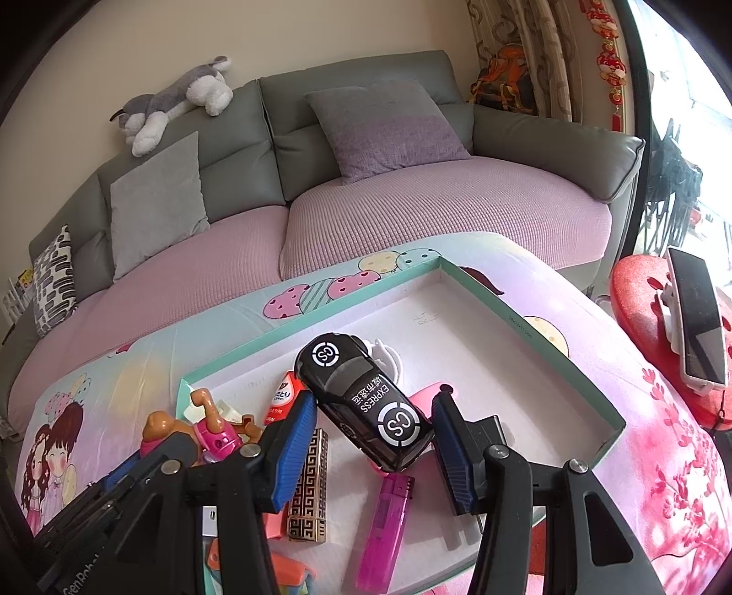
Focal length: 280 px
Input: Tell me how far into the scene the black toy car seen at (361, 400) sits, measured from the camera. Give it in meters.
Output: 0.110 m
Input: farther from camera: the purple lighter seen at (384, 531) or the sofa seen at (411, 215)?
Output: the sofa
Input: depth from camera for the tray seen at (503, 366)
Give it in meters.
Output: 0.201 m
